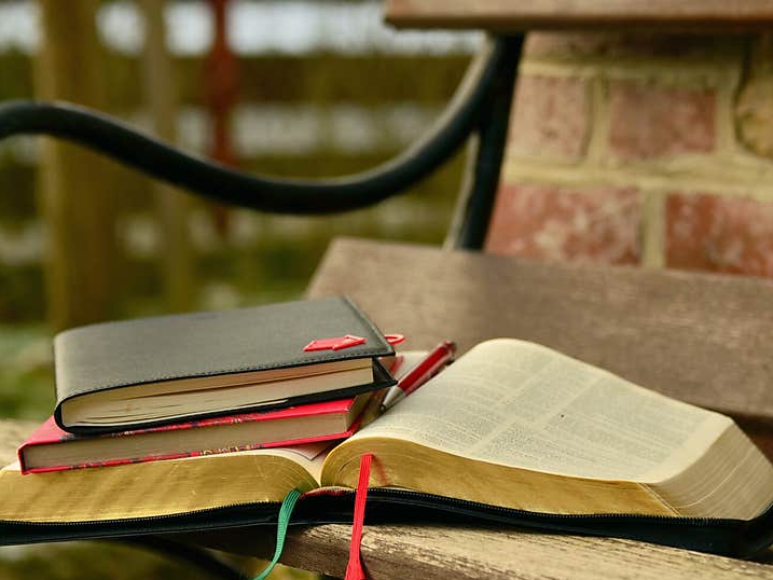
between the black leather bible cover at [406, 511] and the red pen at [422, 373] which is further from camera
the red pen

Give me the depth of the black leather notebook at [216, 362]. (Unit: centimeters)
approx. 62 centimeters

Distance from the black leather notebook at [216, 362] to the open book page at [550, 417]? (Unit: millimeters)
approx. 126 millimeters

